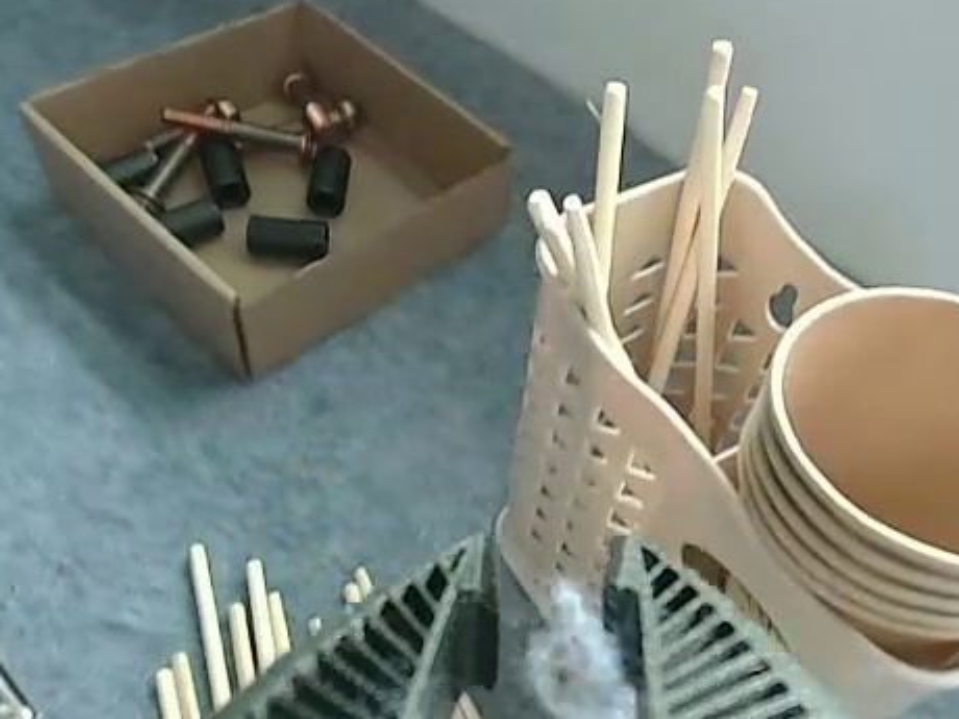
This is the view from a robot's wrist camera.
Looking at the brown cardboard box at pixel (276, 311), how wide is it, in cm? 15.8
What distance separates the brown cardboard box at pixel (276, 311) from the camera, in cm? 36.9
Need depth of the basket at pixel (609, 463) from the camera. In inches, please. 10.0
